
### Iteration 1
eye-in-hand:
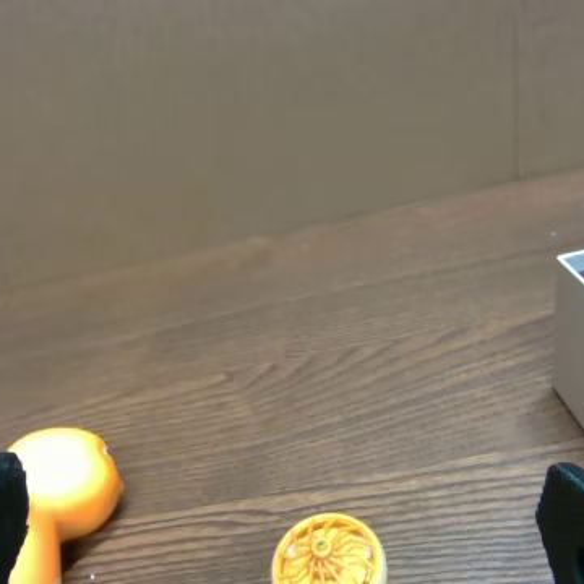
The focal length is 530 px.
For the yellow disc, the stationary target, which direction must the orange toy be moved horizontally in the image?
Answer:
right

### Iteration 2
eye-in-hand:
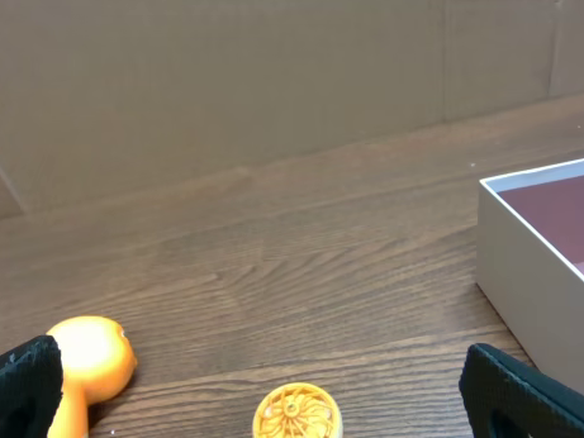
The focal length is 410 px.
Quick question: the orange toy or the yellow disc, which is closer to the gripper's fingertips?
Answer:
yellow disc
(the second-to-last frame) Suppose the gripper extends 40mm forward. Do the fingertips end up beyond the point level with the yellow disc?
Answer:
No.

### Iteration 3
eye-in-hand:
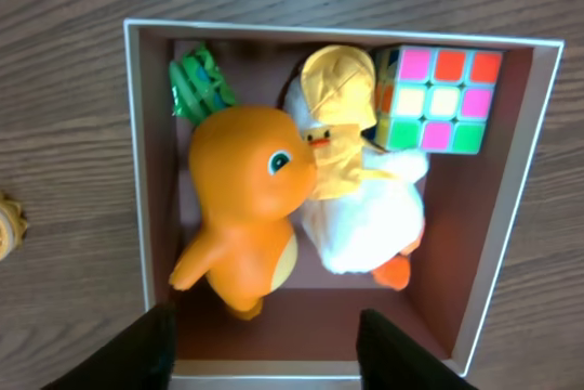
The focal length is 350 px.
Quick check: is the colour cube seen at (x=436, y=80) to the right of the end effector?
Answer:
Yes.
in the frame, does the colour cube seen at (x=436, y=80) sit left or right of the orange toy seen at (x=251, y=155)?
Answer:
right
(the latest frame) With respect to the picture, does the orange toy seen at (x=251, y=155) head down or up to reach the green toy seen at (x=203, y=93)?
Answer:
up
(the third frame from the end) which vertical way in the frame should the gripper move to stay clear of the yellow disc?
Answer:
up
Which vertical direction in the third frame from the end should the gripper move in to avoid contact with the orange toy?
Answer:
up
